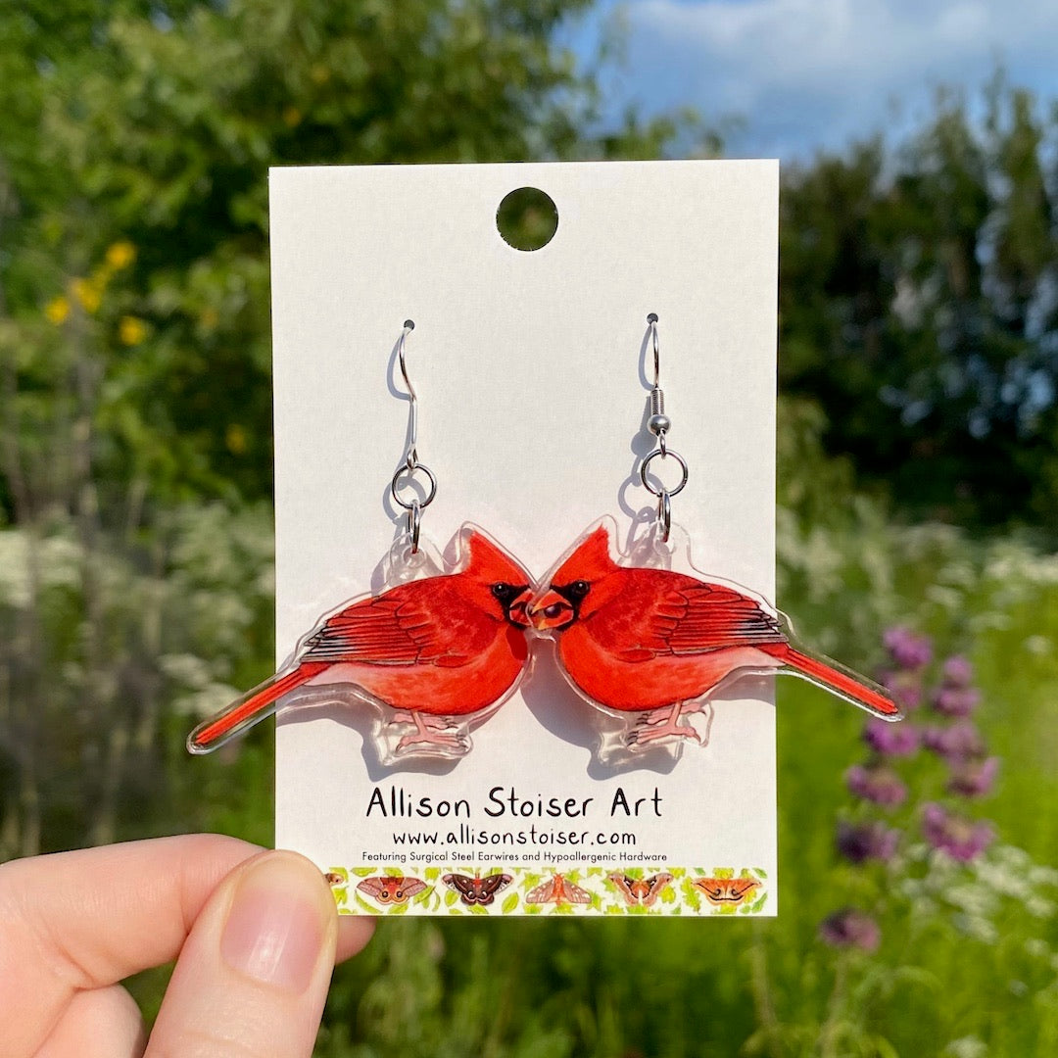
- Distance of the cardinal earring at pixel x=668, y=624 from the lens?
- 19.5 cm
